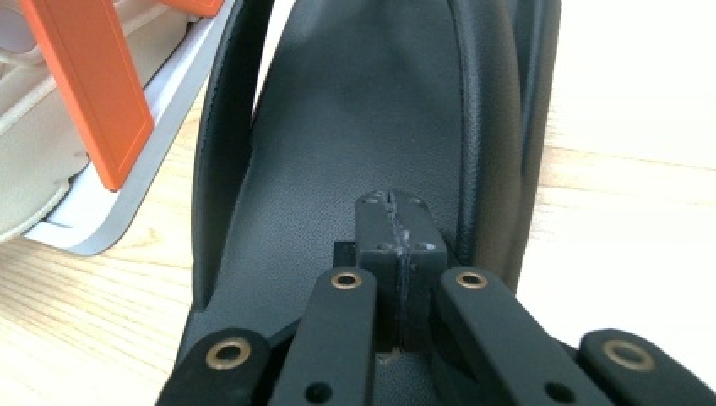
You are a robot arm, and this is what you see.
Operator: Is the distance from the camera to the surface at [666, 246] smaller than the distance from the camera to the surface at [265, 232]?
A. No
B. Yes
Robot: B. Yes
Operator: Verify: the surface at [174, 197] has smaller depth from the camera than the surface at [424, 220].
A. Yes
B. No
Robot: B. No
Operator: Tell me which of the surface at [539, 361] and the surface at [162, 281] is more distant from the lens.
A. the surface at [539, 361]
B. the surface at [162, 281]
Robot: B. the surface at [162, 281]
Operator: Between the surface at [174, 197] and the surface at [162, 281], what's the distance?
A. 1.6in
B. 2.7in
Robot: A. 1.6in
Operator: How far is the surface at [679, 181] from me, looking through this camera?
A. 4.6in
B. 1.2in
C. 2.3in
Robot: A. 4.6in
